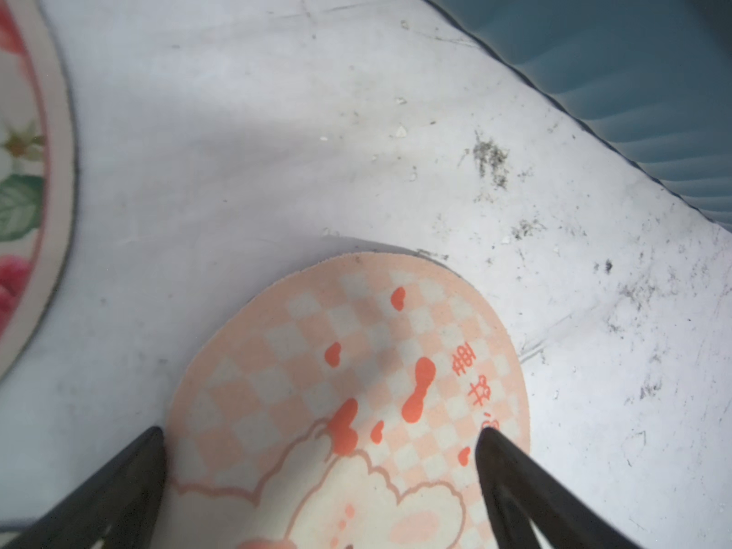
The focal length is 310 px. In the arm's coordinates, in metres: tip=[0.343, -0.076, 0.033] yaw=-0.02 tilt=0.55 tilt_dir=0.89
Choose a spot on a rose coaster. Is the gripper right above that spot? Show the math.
Rose coaster: pixel (337, 399)
Spot straight below the gripper: (324, 438)
Gap right in the picture ≈ 0.006 m
Gap up in the picture ≈ 0.010 m
Picture right, in the arm's axes = (cos(yaw), sin(yaw)) = (cos(-0.02), sin(-0.02)) = (1.000, -0.020)
Picture up, in the arm's axes = (-sin(yaw), cos(yaw)) = (0.020, 1.000)
Move = gap right · picture right + gap up · picture up = 0.006 · (1.000, -0.020) + 0.010 · (0.020, 1.000) = (0.006, 0.010) m
New position = tip + move = (0.343, -0.076) + (0.006, 0.010) = (0.349, -0.066) m
Distance to move = √(0.006² + 0.010²) = 0.012 m
Lined up (within 0.02 m)? 0.012 < 0.02, so yes
